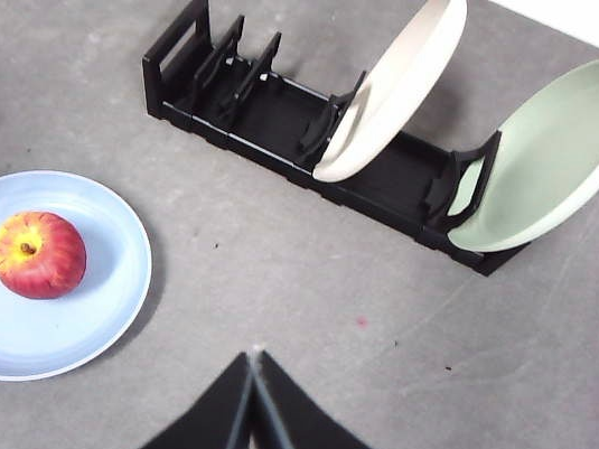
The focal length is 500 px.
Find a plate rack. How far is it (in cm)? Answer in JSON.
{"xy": [269, 111], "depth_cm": 57.6}
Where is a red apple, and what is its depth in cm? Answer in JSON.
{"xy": [40, 254], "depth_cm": 40.4}
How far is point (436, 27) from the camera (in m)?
0.365
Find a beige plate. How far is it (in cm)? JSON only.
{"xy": [399, 83], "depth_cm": 37.2}
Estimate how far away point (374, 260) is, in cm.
52.1
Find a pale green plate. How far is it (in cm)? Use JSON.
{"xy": [550, 162], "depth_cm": 46.1}
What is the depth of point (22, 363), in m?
0.435
